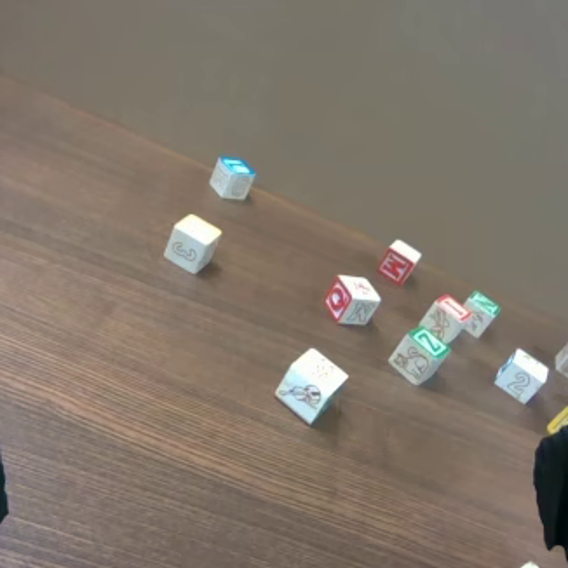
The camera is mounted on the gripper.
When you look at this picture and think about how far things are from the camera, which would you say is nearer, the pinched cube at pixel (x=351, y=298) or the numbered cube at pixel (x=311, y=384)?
the numbered cube

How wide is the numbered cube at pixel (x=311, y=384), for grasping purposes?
31 millimeters

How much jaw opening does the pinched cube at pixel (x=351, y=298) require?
40 millimeters

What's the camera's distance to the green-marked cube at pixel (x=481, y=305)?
541 millimeters

